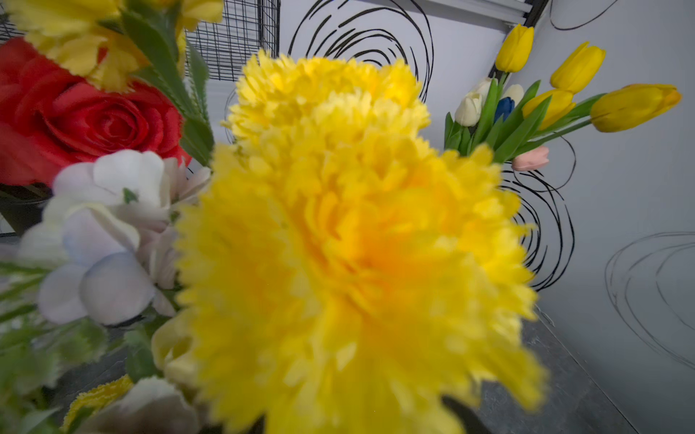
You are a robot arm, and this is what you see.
| the yellow tulip bud at (575,73) approach depth from fingertips | 0.235 metres |
| gripper line-up move for the yellow tulip bud at (575,73) | Right: 0.246 metres / up: 0.102 metres |
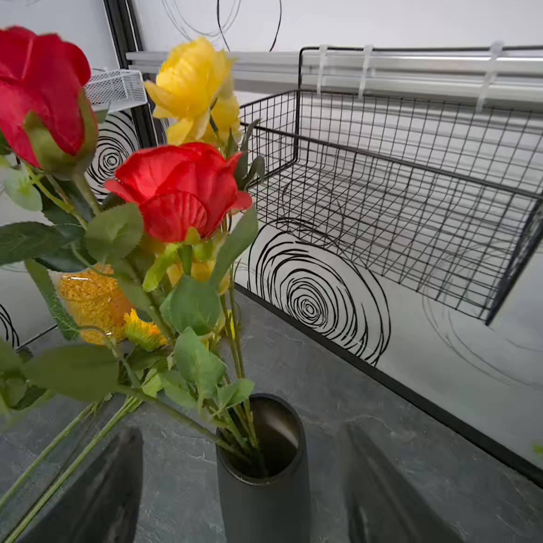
| the black vase at (266,506) approach depth from fingertips | 0.075 metres |
| gripper line-up move for the black vase at (266,506) | Right: 0.019 metres / down: 0.178 metres |
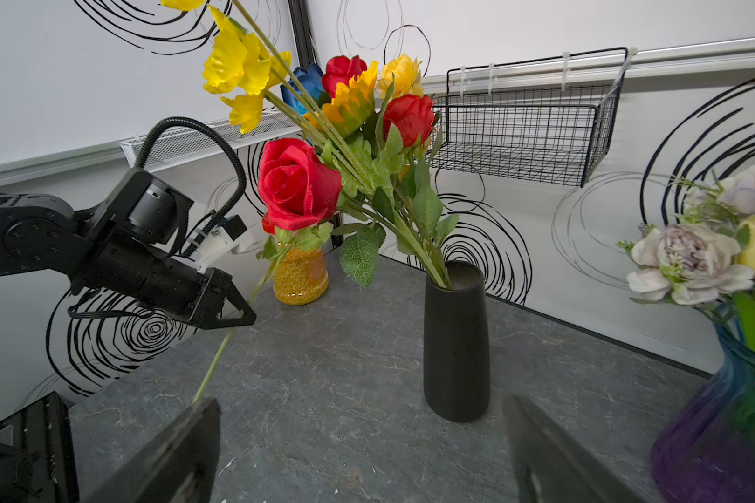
| the black vase approach depth from fingertips | 0.232 metres |
